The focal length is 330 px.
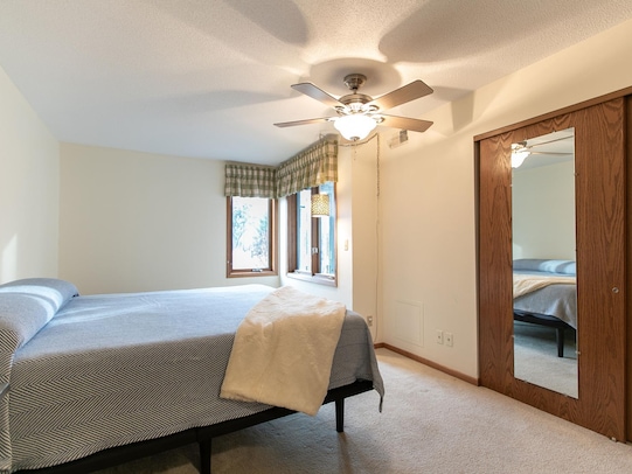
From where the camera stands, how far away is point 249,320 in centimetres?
174

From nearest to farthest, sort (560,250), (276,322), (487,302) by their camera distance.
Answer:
(276,322) < (560,250) < (487,302)

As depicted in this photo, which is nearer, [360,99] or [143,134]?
[360,99]

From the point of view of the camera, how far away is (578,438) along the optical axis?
6.04ft

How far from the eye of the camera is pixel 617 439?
5.90ft

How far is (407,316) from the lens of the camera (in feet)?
10.6

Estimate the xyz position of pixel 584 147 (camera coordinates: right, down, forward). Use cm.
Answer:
(163, -54, 197)

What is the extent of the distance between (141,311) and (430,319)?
2.29 metres

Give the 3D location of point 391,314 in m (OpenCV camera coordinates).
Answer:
(0.79, 0.80, 3.42)

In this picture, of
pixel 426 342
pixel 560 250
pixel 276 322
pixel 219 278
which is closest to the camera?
pixel 276 322

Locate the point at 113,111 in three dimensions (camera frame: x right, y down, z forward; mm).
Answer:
(-1755, -1094, 2976)

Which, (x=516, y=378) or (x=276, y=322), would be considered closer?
(x=276, y=322)

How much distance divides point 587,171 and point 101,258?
15.5ft

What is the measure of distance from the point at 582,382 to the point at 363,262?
198cm

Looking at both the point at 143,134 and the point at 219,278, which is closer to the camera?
the point at 143,134

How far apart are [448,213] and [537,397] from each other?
1.47 metres

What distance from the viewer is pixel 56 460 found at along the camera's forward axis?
4.07 feet

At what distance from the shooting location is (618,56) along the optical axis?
5.94 feet

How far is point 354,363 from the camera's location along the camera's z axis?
1.83 meters

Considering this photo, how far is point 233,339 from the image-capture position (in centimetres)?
159

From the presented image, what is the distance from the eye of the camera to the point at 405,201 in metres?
3.25

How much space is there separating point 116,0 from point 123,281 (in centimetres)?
335

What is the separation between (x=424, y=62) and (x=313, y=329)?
1799mm
